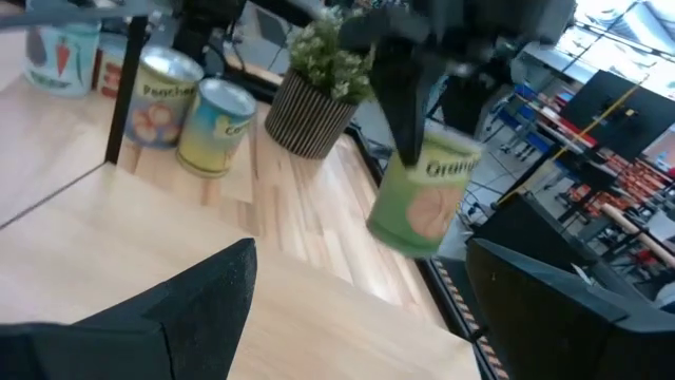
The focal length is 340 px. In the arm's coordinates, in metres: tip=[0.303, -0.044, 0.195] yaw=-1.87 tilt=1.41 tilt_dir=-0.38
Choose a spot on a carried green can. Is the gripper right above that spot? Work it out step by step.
Carried green can: pixel (423, 206)
Where the gripper would land: below the picture
Gap right in the picture ≈ 0.086 m
Gap up in the picture ≈ 0.136 m
Picture right, in the arm's axes = (cos(yaw), sin(yaw)) = (cos(-1.87), sin(-1.87)) = (-0.295, -0.956)
Picture up, in the arm's axes = (-sin(yaw), cos(yaw)) = (0.956, -0.295)
Move = gap right · picture right + gap up · picture up = 0.086 · (-0.295, -0.956) + 0.136 · (0.956, -0.295) = (0.105, -0.122) m
Target = tip + move = (0.303, -0.044) + (0.105, -0.122) = (0.408, -0.166) m
Length of the move = √(0.105² + (-0.122)²) = 0.161 m
Lined up (within 0.02 m)? 0.161 ≥ 0.02, so no
